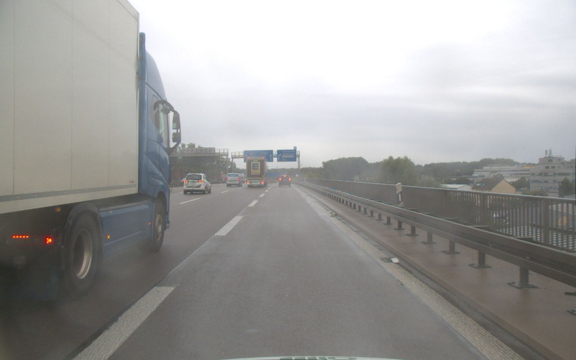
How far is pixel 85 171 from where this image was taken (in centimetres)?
584

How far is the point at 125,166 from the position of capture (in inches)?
303

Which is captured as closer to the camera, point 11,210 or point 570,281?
point 11,210

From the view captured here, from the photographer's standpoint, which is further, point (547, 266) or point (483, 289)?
point (483, 289)

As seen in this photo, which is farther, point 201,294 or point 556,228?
point 556,228

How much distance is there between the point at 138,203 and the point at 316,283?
335cm

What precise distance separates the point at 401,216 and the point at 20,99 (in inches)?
354

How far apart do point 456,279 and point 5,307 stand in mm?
5491

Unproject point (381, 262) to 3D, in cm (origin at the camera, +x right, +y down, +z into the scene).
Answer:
(161, 148, 877)

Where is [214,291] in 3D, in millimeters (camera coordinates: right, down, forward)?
(-1059, 1476, 6539)

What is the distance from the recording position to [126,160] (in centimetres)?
765

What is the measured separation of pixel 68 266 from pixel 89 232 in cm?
86

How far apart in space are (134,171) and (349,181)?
72.4 ft

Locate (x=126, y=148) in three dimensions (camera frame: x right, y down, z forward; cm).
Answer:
(-265, -44, 770)

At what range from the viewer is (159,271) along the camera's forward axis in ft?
25.7

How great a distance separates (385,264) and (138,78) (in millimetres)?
5356

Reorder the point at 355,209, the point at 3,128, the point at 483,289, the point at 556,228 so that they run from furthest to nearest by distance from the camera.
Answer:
1. the point at 355,209
2. the point at 556,228
3. the point at 483,289
4. the point at 3,128

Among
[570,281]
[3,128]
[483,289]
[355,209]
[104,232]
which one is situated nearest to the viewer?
[3,128]

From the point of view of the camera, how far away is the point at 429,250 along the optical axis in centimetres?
942

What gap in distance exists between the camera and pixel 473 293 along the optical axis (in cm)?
608

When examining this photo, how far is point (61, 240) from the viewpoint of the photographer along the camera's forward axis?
17.4ft

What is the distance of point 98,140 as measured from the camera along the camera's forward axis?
623cm

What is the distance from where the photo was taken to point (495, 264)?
758cm
